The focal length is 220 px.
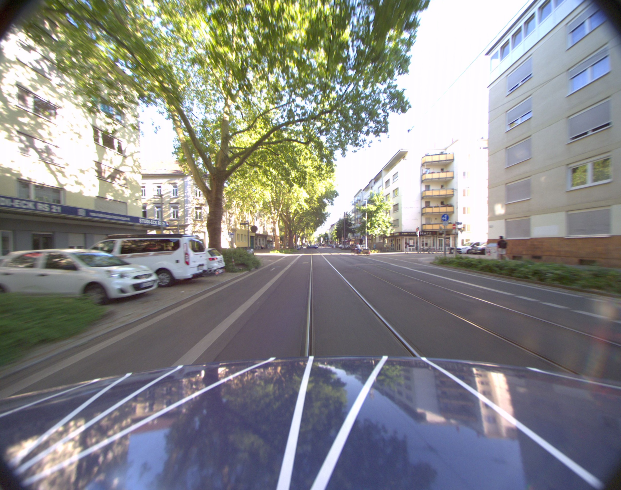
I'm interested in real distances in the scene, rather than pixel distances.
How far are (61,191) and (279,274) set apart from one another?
16.4 metres

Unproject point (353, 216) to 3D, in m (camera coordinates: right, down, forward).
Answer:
(13.95, -10.27, 72.21)

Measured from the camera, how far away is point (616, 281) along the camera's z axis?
7.03 meters

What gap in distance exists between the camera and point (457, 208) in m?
33.7

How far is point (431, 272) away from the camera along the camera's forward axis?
499 inches

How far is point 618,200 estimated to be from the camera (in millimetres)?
10668

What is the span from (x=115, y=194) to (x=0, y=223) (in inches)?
312

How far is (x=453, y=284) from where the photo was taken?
28.9 feet

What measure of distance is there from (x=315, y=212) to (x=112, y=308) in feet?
153

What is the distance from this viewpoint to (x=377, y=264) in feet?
56.5

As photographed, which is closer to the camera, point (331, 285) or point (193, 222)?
point (331, 285)

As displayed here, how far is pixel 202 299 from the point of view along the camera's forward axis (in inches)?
289

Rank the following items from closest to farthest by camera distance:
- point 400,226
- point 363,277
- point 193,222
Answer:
point 363,277, point 193,222, point 400,226

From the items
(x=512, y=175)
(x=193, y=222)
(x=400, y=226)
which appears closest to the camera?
(x=512, y=175)

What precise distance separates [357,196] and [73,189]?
66124mm

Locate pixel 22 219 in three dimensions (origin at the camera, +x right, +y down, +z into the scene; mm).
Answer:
(-15803, -1547, 11902)

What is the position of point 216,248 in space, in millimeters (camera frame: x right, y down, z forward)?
(-6165, 46, 14073)

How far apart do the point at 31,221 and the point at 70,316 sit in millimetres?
14711

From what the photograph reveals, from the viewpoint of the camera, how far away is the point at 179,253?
832 cm

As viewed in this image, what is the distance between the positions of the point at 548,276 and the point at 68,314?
14678 millimetres

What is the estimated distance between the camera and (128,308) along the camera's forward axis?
6103mm

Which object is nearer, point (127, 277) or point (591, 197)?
point (127, 277)
